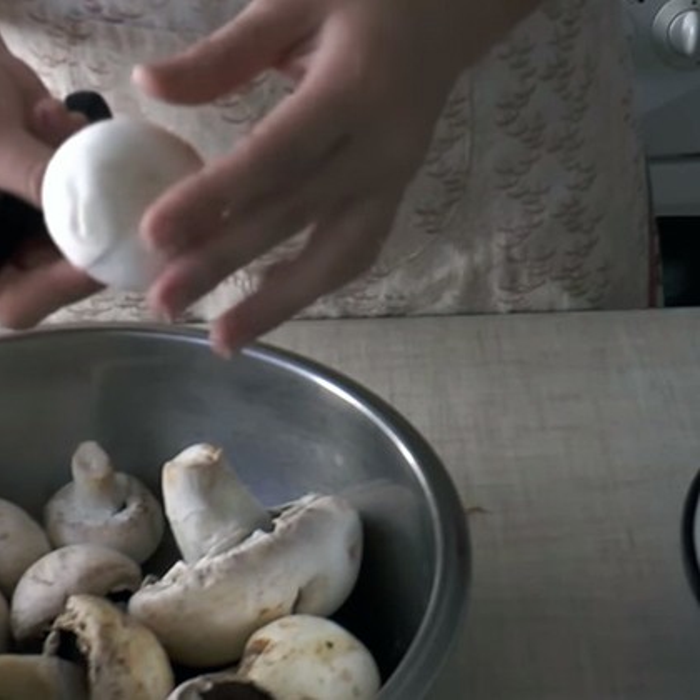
Estimate how far from the lens the mushroom cap at pixel 255,582 is. In mm, please.
=> 797 mm.
Is the camera closer to the black knife handle at pixel 2,217 than to the spot at pixel 595,2?
=> Yes.
How far is the spot at pixel 204,410 from where the picture was taken in mm?
=> 908 mm.
Say the depth of the spot at pixel 522,177. In mm, please.
=> 1042 mm.
